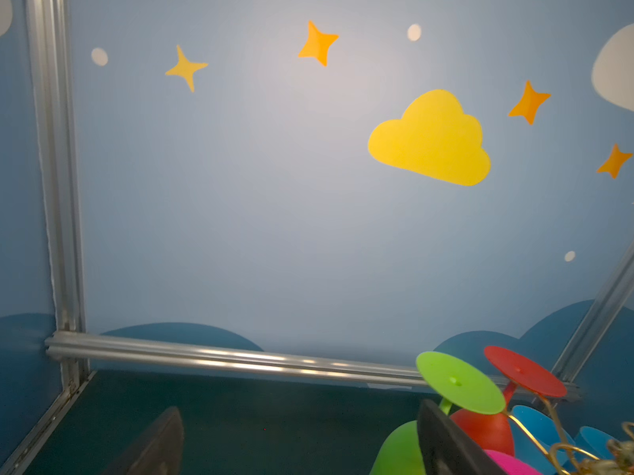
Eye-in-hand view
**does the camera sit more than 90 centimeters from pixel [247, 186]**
no

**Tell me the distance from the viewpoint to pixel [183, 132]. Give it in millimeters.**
423 millimeters

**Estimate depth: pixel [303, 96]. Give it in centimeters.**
44.7 centimeters

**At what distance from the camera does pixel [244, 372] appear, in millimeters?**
501 millimeters

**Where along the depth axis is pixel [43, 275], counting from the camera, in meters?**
0.394 meters

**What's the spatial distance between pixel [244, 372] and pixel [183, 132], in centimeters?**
41.8 centimeters

